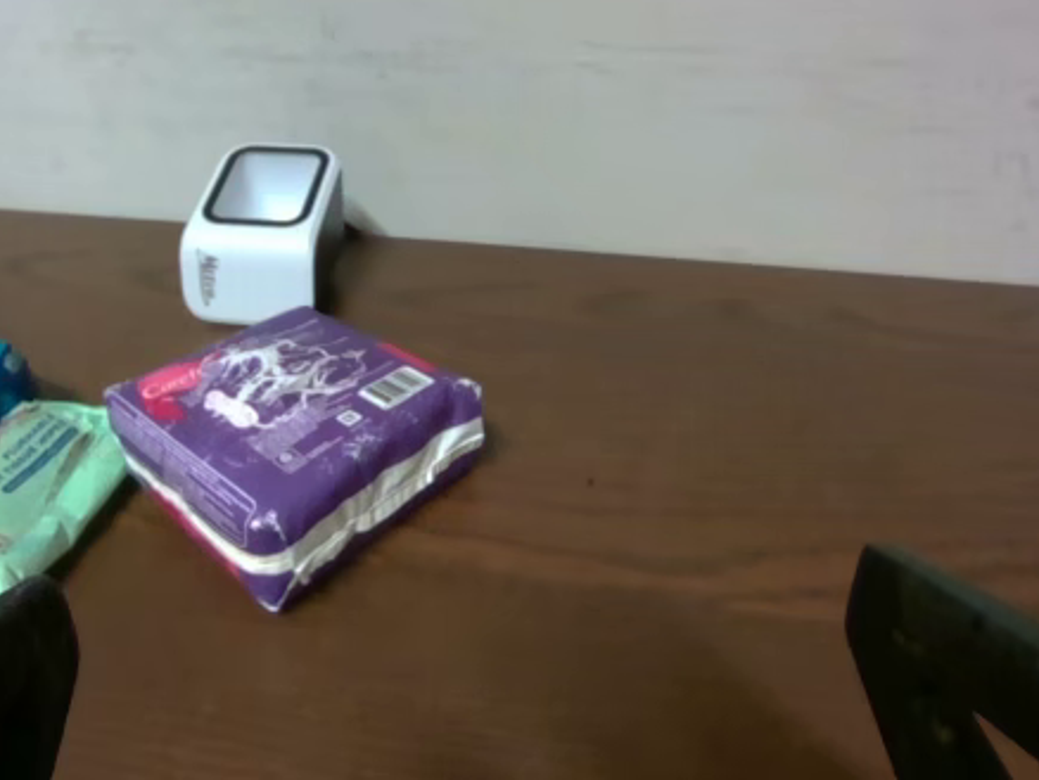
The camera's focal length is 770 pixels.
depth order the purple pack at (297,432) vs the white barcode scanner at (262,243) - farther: white barcode scanner
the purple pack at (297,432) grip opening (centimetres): 12.0
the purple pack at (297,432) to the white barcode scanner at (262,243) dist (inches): 7.6
